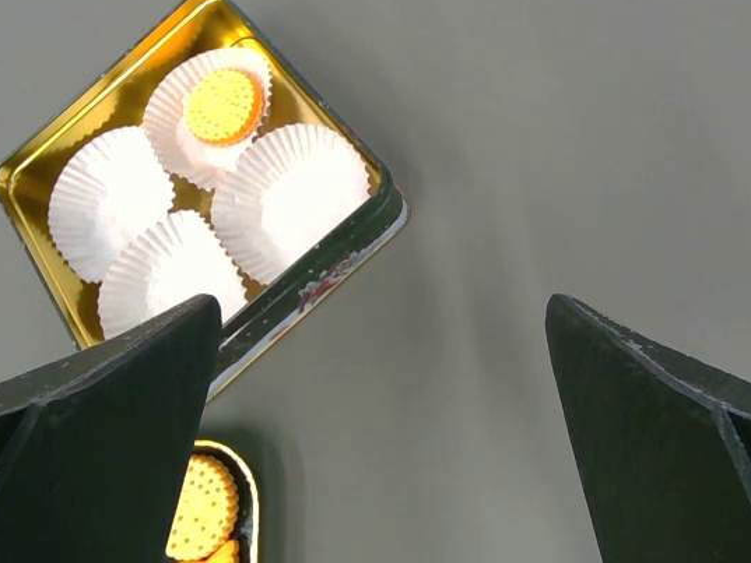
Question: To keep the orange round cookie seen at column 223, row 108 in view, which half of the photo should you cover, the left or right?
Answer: right

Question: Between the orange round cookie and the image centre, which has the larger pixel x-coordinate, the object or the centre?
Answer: the centre

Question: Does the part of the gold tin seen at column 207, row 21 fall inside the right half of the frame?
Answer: no

